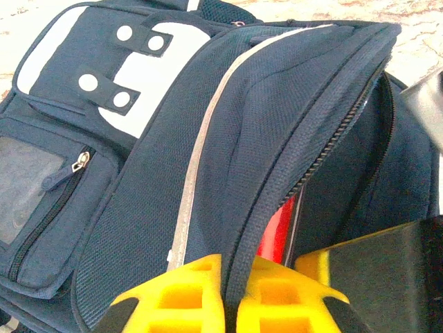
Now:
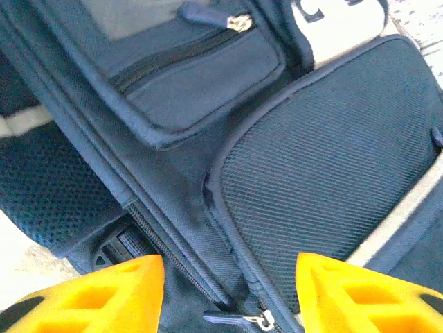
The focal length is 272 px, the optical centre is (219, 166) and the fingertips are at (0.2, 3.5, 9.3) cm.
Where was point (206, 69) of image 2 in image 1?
[65, 217]
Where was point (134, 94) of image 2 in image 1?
[19, 276]
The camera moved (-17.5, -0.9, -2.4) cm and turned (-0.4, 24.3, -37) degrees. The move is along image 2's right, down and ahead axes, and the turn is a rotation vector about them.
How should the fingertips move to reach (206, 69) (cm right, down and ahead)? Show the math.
Match in image 1: (65, 217)
Lens distortion: small
With the camera's turn undone = (65, 217) rotated by (0.4, -24.3, 37) degrees = (-143, 38)
Parallax in x = -143 - 206 = -349 px
Pixels from centre = -143 - 219 = -362 px
Depth = (focal length * move right - pixels from centre * move ahead) / parallax = (272 * (-17.5) - (-362) * (-2.4)) / (-349) = (-4760 - 868.8) / (-349) = -5628.8 / (-349) = 16.1 cm
Right of the camera = (x - centre x) * depth / focal length = (206 - 219) * 16.1 / 272 = -0.8 cm
Down from the camera = (y - centre y) * depth / focal length = (69 - 166) * 16.1 / 272 = -5.7 cm
Offset = (right, down, depth) - fingertips = (-0.8, -5.7, 16.1) - (0.2, 3.5, 9.3) = (-1.0, -9.2, 6.8) cm
Is that point where the fingertips would close? no
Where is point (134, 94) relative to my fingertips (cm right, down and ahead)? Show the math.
Match in image 1: (19, 276)
Lens distortion: small
With the camera's turn undone = (19, 276) rotated by (0.4, -24.3, 37) degrees = (-317, 53)
Parallax in x = -317 - 134 = -451 px
Pixels from centre = -317 - 219 = -536 px
Depth = (focal length * move right - pixels from centre * move ahead) / parallax = (272 * (-17.5) - (-536) * (-2.4)) / (-451) = (-4760 - 1286.4) / (-451) = -6046.4 / (-451) = 13.4 cm
Right of the camera = (x - centre x) * depth / focal length = (134 - 219) * 13.4 / 272 = -4.2 cm
Down from the camera = (y - centre y) * depth / focal length = (94 - 166) * 13.4 / 272 = -3.5 cm
Offset = (right, down, depth) - fingertips = (-4.2, -3.5, 13.4) - (0.2, 3.5, 9.3) = (-4.4, -7.0, 4.1) cm
Is that point where the fingertips would close? no
